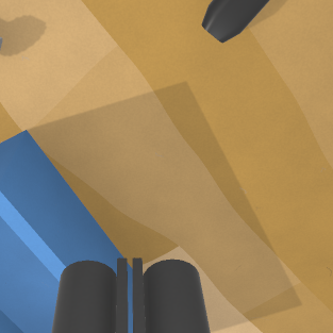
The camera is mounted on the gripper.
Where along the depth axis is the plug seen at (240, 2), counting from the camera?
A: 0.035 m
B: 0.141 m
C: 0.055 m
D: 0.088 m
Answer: B
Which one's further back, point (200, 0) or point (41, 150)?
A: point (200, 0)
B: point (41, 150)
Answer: B
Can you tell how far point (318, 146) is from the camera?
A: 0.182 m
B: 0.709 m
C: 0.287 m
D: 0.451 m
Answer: A
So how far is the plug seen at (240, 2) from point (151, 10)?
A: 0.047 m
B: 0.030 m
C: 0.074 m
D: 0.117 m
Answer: B
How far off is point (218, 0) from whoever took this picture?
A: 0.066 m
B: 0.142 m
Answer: B
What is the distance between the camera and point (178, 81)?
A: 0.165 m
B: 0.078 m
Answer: A
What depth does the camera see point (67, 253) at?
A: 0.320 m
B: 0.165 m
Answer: B
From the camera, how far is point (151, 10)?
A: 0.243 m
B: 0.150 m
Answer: B
